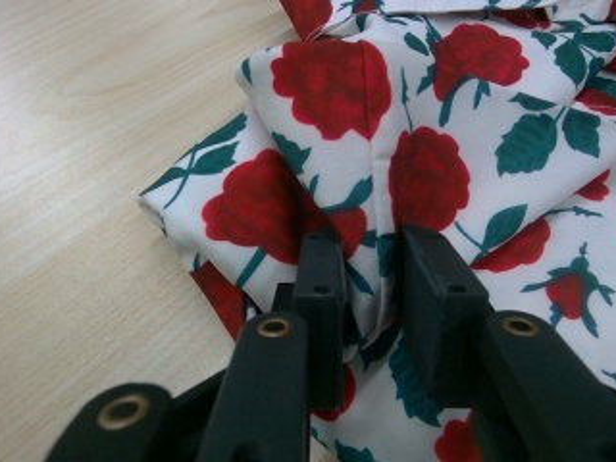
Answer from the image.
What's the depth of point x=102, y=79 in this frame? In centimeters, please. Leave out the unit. 17.7
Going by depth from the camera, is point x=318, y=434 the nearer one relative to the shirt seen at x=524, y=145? yep
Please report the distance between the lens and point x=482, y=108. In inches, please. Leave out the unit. 4.3
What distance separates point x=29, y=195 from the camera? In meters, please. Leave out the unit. 0.145
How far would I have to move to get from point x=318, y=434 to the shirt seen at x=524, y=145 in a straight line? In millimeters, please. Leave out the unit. 88
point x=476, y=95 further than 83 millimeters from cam yep
